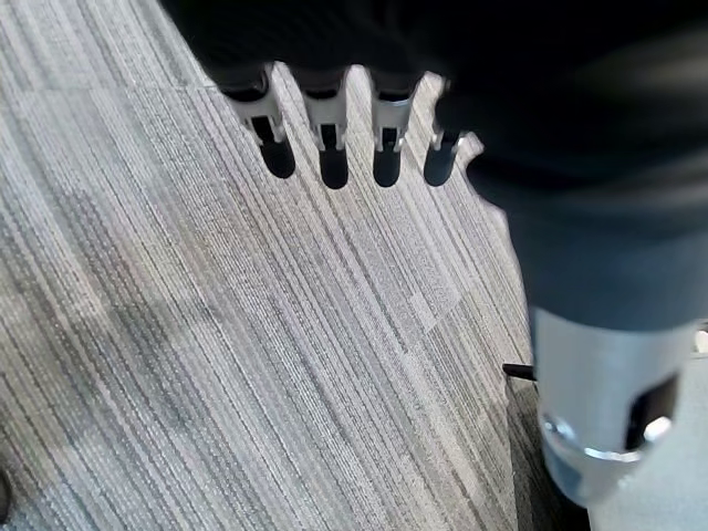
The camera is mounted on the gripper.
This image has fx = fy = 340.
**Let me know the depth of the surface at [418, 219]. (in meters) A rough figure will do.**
Around 0.65 metres.

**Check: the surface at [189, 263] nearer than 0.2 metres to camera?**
No.

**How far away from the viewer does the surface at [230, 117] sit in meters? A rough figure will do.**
Around 0.42 metres.

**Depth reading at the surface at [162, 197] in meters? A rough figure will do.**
Around 0.35 metres.

